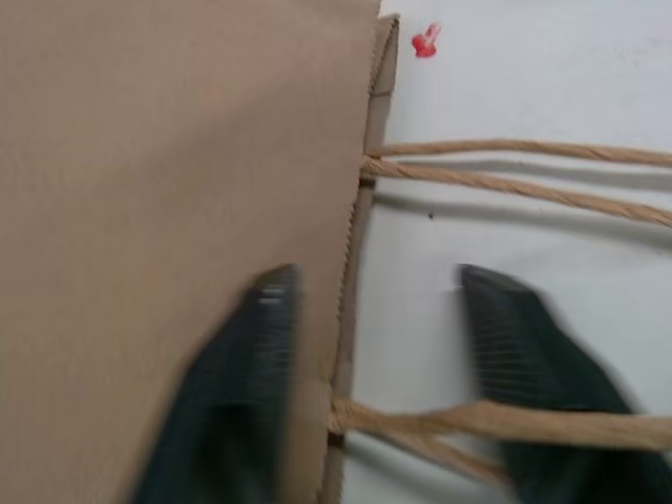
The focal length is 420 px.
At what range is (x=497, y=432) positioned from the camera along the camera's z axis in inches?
2.49

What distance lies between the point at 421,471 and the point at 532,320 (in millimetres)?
39

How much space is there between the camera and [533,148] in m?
0.111

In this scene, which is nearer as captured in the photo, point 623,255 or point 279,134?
point 623,255

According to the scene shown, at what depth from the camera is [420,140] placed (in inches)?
5.01

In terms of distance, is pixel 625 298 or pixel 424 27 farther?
pixel 424 27

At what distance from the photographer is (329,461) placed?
0.093m

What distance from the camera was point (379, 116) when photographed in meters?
0.140

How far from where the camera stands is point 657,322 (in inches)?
3.47

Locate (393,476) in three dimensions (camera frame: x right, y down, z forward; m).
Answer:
(0.012, 0.048, 0.088)

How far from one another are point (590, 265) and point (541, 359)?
0.042m

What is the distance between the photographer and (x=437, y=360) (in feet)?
0.324

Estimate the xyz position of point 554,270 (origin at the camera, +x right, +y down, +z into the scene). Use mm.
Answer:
(54, 4, 101)

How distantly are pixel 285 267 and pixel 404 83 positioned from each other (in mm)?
78

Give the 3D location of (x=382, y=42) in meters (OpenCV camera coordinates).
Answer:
(0.017, -0.074, 0.145)

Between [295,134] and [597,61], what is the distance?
0.091 metres

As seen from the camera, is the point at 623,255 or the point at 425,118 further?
the point at 425,118

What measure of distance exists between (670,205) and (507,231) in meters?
0.037

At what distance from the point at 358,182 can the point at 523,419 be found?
8.4 centimetres

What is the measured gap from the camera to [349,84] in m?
0.138

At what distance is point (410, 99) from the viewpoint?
136 mm
